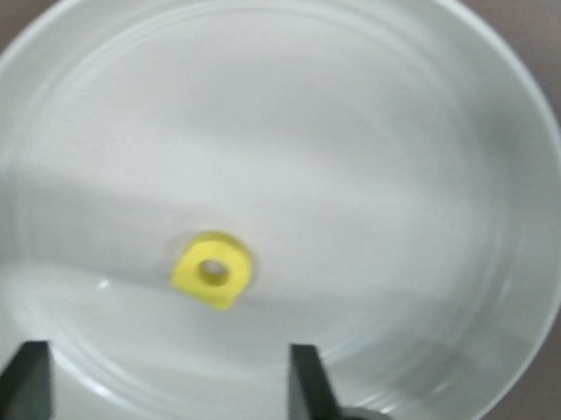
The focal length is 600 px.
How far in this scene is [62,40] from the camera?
0.161m

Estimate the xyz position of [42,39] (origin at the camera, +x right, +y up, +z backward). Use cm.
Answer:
(-6.7, 4.8, -15.7)

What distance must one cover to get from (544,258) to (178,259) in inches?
4.72

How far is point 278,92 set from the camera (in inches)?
7.37

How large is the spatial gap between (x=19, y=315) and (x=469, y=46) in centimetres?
17.2

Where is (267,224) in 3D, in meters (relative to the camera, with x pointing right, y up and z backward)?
(-0.005, -0.005, -0.207)

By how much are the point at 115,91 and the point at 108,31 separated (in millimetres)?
22

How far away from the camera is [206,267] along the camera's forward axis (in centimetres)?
21.1

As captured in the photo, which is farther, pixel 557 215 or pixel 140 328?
pixel 140 328

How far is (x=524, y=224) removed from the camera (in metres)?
0.201

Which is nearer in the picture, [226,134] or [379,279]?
[226,134]

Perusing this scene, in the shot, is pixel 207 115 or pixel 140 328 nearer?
pixel 207 115

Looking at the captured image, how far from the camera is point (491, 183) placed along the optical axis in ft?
0.652

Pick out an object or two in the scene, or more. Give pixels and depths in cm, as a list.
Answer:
- cream-beige plate [454,109]: 18.8 cm

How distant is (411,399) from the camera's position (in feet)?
0.759

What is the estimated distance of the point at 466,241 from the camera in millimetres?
211

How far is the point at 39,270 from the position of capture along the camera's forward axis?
20.5 centimetres

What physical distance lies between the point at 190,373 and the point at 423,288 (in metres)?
0.093
